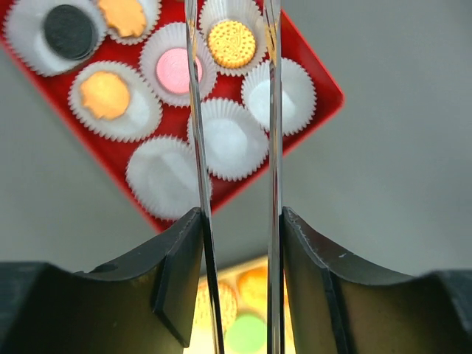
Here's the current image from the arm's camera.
1. Turning the photo upside down by flipping it top to bottom, on which side would the black cookie at 69,29 appear, right or left?
left
2. If the black cookie at 69,29 were pushed directly away from the centre of the photo, which way would it move in the image, left or right?
left
